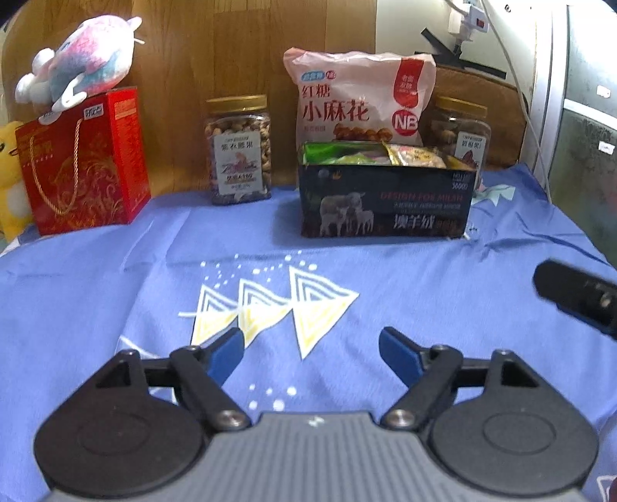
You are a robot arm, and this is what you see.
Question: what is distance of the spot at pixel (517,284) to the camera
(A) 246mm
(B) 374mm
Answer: A

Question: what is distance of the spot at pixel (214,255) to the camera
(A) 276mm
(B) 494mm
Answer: A

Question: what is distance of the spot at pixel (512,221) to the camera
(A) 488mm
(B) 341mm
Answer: B

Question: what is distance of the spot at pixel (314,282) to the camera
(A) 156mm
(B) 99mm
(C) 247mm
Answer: C

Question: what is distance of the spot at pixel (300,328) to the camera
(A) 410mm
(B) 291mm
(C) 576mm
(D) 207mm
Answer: D

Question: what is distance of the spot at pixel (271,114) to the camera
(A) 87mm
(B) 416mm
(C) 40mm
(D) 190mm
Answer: B

